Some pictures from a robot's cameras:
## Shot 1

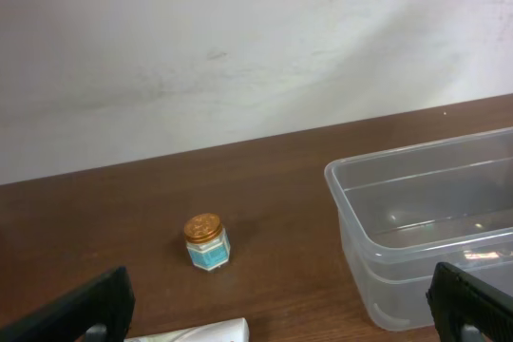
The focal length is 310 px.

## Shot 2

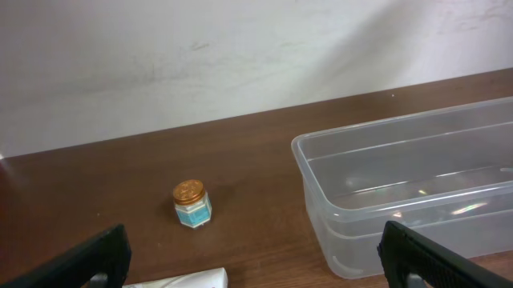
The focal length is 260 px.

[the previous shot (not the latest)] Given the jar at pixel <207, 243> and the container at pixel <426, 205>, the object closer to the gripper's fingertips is the jar.
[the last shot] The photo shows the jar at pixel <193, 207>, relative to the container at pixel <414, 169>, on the left.
